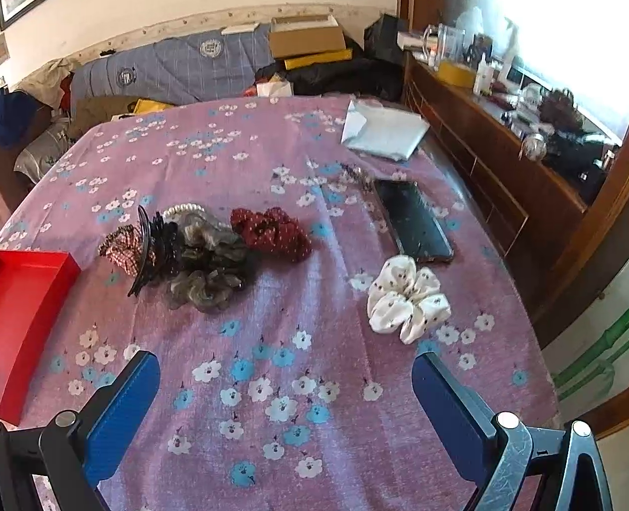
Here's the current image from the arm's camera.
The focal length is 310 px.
Q: How do the spot at pixel (59, 322) and the spot at pixel (190, 477) compare, which is closer to the camera?
A: the spot at pixel (190, 477)
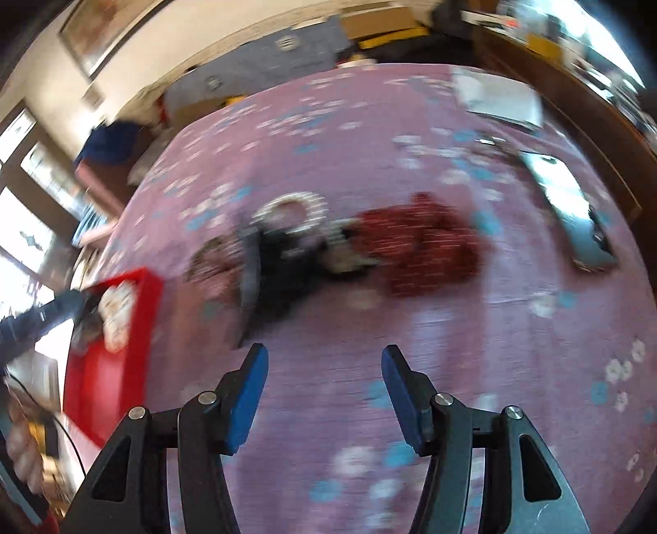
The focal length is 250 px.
Q: How do the spot at pixel (416, 291) and the spot at pixel (219, 441) compare, which is closer to the camera?
A: the spot at pixel (219, 441)
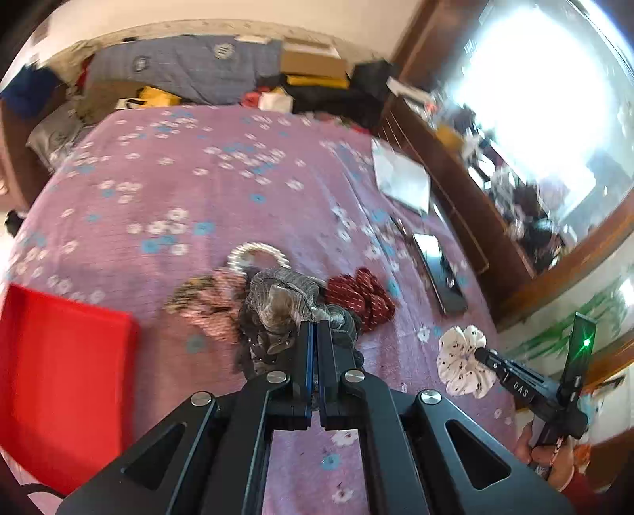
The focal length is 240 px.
Q: How do the spot at pixel (409, 94) and the spot at pixel (520, 225) compare, which is closer to the camera?
A: the spot at pixel (520, 225)
